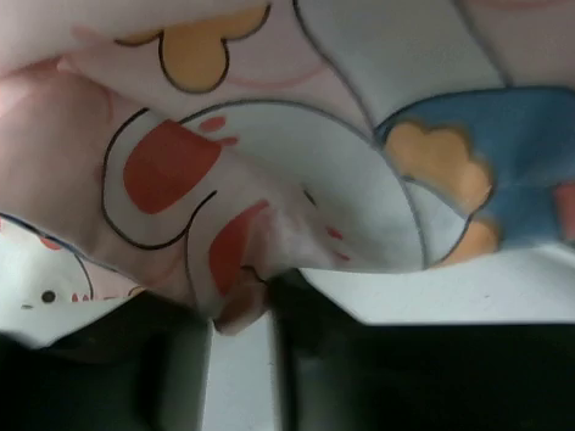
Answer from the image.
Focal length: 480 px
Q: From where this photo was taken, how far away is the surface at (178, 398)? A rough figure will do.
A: Roughly 10 centimetres from the viewpoint.
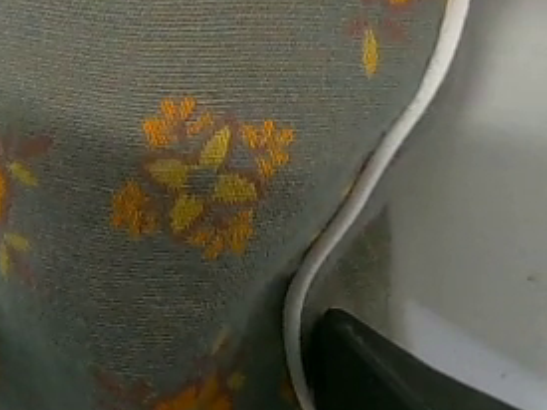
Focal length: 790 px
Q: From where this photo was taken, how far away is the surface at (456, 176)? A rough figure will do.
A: Roughly 15 centimetres from the viewpoint.
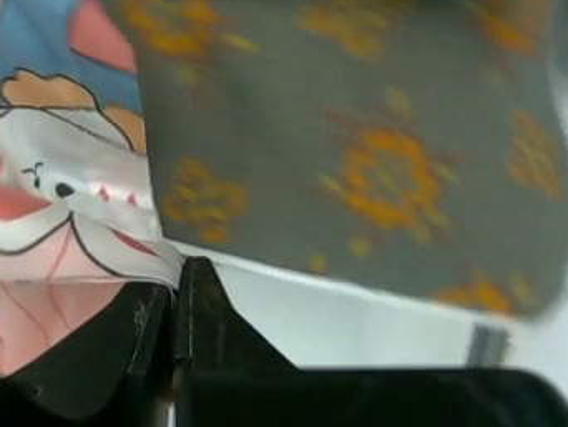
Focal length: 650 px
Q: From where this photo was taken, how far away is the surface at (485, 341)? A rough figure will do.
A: Roughly 38 centimetres from the viewpoint.
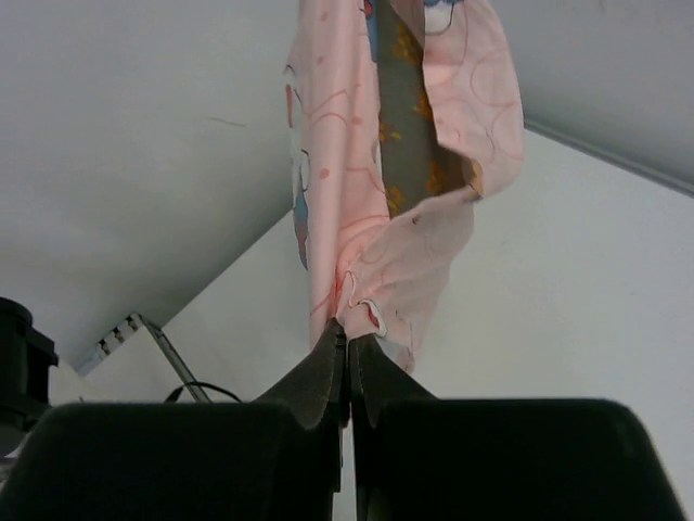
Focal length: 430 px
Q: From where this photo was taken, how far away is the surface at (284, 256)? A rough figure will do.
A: Roughly 75 centimetres from the viewpoint.
